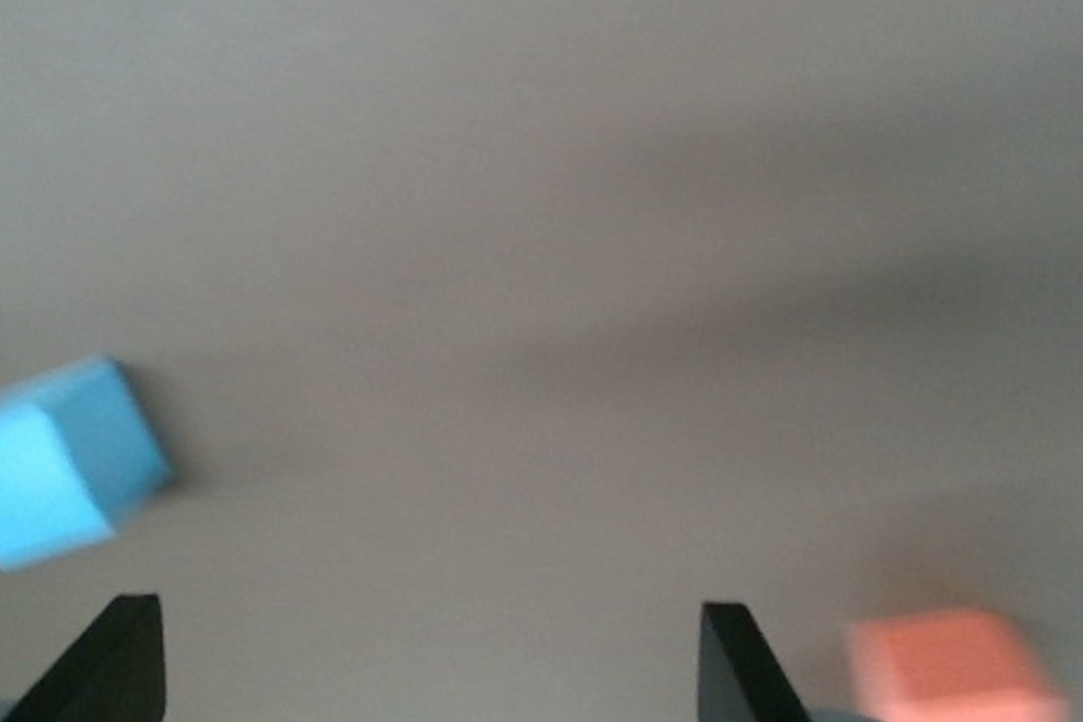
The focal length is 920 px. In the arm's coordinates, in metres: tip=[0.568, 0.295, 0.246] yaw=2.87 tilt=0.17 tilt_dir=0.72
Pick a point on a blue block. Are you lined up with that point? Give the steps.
Blue block: at (48, 461)
Spot straight below the gripper: (522, 275)
Error right in the picture ≈ -0.201 m
Error up in the picture ≈ -0.072 m
Picture right, in the arm's axes = (cos(yaw), sin(yaw)) = (cos(2.87), sin(2.87)) = (-0.963, 0.268)
Picture up, in the arm's axes = (-sin(yaw), cos(yaw)) = (-0.268, -0.963)
Move = error right * picture right + error up * picture up = -0.201 * (-0.963, 0.268) + (-0.072) * (-0.268, -0.963) = (0.213, 0.015) m
New position = tip + move = (0.568, 0.295) + (0.213, 0.015) = (0.781, 0.310) m
Distance to move = sqrt(0.213^2 + 0.015^2) = 0.214 m
Lined up (within 0.02 m)? 0.214 >= 0.02, so no
